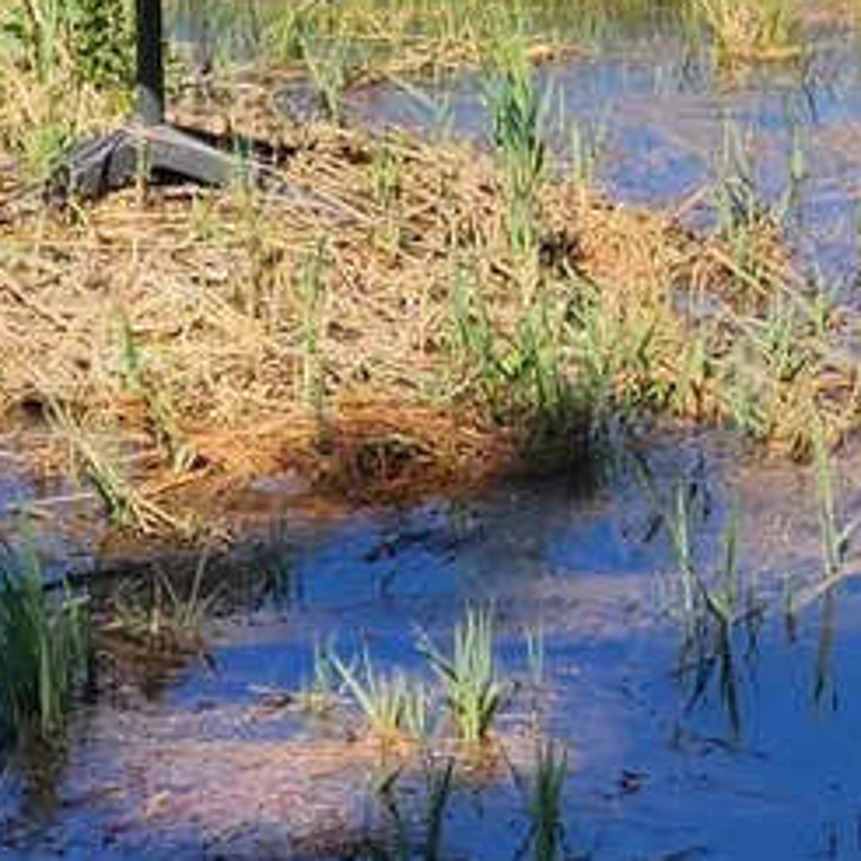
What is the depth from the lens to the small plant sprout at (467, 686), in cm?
452.7
